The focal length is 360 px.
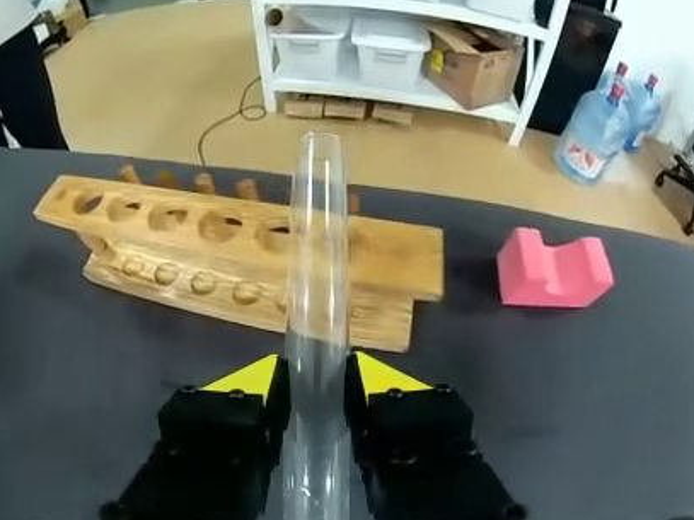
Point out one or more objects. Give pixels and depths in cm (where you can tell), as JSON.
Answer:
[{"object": "wooden rack", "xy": [234, 248], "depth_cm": 15.7}, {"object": "clear test tube", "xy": [314, 241]}, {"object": "pink block", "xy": [555, 266], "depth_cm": 23.2}]

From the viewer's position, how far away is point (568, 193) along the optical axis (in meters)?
1.336

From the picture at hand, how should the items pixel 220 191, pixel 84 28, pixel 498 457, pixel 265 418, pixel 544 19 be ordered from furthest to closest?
pixel 84 28
pixel 544 19
pixel 220 191
pixel 498 457
pixel 265 418

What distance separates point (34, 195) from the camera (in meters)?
0.273

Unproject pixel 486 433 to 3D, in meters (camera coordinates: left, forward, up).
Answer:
(-0.088, 0.195, -0.110)

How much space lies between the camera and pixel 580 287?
8.66 inches

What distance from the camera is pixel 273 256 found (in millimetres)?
157

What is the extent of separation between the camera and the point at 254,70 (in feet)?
5.691

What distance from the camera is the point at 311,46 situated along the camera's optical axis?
1.234 meters

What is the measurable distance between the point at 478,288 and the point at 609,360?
0.129 metres

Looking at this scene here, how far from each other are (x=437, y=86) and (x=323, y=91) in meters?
0.495

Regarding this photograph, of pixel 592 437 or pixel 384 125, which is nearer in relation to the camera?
pixel 592 437

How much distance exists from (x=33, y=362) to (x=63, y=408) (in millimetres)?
51

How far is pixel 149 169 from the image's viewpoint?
0.292 meters

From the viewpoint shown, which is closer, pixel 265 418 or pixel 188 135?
pixel 265 418

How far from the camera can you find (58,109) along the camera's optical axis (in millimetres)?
1605

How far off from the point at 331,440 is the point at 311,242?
0.219 feet

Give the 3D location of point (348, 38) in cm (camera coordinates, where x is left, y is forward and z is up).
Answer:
(-1.7, 129.7, 91.8)
